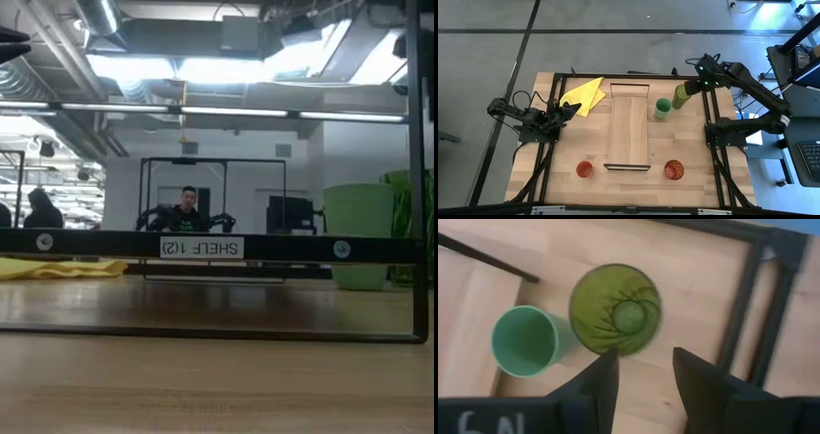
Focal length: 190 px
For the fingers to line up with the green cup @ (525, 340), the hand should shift 17 centimeters to the left.
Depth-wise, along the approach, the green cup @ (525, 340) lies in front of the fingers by 17 centimeters.
